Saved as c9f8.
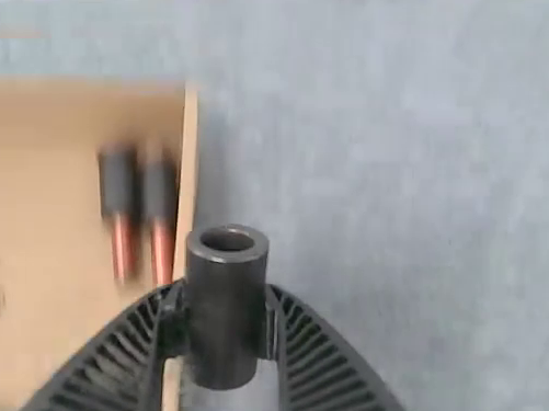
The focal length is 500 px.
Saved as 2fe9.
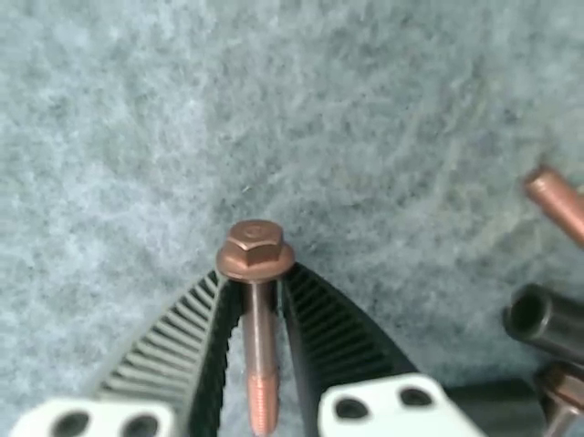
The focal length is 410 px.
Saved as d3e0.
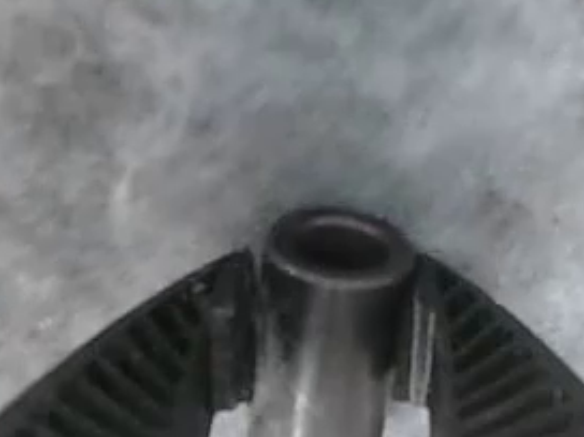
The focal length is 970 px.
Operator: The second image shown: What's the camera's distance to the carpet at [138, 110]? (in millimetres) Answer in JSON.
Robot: {"estimate_mm": 118}
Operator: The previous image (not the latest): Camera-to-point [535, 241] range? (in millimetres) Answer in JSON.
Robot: {"estimate_mm": 130}
